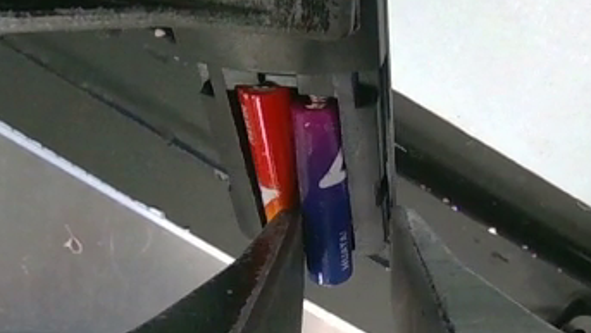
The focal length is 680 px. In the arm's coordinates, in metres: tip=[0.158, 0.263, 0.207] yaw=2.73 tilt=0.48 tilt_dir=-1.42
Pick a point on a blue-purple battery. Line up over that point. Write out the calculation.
Blue-purple battery: at (323, 180)
Spot straight below the gripper: (346, 217)
Gap right in the picture ≈ -0.001 m
Gap up in the picture ≈ 0.016 m
Picture right, in the arm's axes = (cos(yaw), sin(yaw)) = (cos(2.73), sin(2.73)) = (-0.916, 0.400)
Picture up, in the arm's axes = (-sin(yaw), cos(yaw)) = (-0.400, -0.916)
Move = gap right × picture right + gap up × picture up = -0.001 × (-0.916, 0.400) + 0.016 × (-0.400, -0.916) = (-0.005, -0.015) m
Goal = tip + move = (0.158, 0.263) + (-0.005, -0.015) = (0.153, 0.248) m
Distance to move = √((-0.005)² + (-0.015)²) = 0.016 m
Lined up before the move (within 0.02 m)? 0.016 < 0.02, so yes
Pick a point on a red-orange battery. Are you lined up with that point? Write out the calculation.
Red-orange battery: at (262, 150)
Spot straight below the gripper: (346, 217)
Gap right in the picture ≈ -0.014 m
Gap up in the picture ≈ 0.021 m
Picture right, in the arm's axes = (cos(yaw), sin(yaw)) = (cos(2.73), sin(2.73)) = (-0.916, 0.400)
Picture up, in the arm's axes = (-sin(yaw), cos(yaw)) = (-0.400, -0.916)
Move = gap right × picture right + gap up × picture up = -0.014 × (-0.916, 0.400) + 0.021 × (-0.400, -0.916) = (0.004, -0.025) m
Goal = tip + move = (0.158, 0.263) + (0.004, -0.025) = (0.162, 0.238) m
Distance to move = √(0.004² + (-0.025)²) = 0.025 m
Lined up (within 0.02 m)? 0.025 ≥ 0.02, so no
